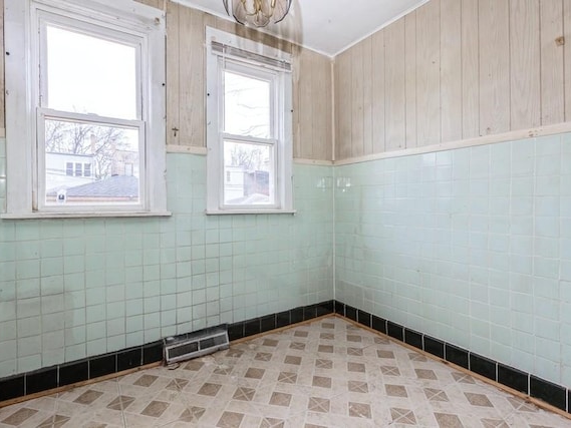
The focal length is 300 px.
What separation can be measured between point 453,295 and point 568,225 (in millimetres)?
777

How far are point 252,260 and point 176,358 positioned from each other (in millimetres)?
901

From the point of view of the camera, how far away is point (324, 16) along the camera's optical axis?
2418mm

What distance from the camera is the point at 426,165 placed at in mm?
2242

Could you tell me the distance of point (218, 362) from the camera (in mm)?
2098

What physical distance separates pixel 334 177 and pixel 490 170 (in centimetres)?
138

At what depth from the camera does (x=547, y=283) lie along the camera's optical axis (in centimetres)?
168

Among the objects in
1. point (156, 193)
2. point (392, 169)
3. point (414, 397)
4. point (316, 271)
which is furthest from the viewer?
point (316, 271)

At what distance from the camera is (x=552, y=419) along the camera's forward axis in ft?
5.09

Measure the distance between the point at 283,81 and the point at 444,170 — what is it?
60.8 inches

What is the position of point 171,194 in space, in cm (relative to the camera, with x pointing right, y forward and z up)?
(-82, 215, 14)

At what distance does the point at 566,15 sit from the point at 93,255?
2.97 meters

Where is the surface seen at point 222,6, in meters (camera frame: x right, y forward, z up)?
(-0.47, 2.24, 1.54)

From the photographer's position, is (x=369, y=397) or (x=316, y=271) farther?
(x=316, y=271)

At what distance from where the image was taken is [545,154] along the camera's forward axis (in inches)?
65.9

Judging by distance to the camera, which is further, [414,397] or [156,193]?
[156,193]

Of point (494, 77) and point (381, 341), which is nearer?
point (494, 77)

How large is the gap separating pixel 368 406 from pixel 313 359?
0.57 metres

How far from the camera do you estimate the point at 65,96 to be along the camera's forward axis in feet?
6.04

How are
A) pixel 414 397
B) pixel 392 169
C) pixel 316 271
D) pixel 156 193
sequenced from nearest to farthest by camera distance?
pixel 414 397, pixel 156 193, pixel 392 169, pixel 316 271

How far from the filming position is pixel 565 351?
63.7 inches

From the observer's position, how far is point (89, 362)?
1.86 m

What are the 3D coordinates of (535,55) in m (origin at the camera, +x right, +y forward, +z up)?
(1.38, 1.70, 0.87)
